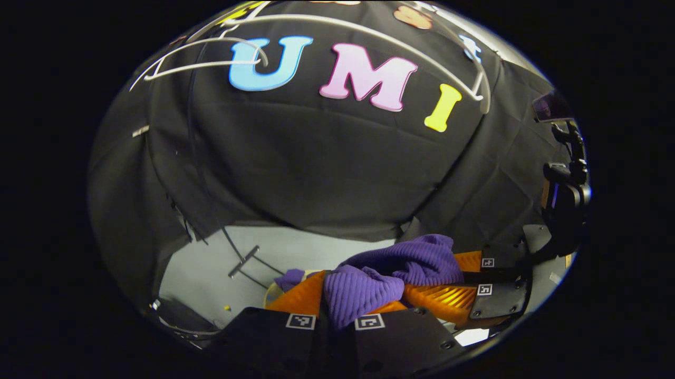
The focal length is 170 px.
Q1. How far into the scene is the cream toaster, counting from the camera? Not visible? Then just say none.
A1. none

